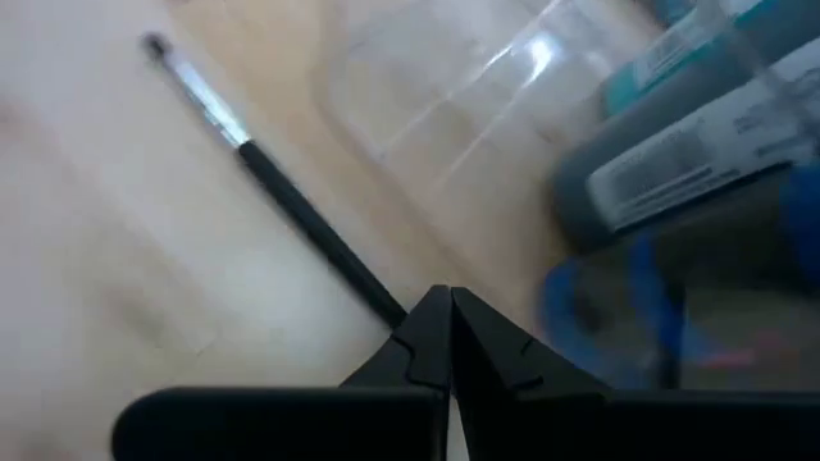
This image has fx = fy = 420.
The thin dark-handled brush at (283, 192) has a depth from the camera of 3.8 in.
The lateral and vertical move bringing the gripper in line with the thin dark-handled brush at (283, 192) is 1.6 in left and 1.2 in up.
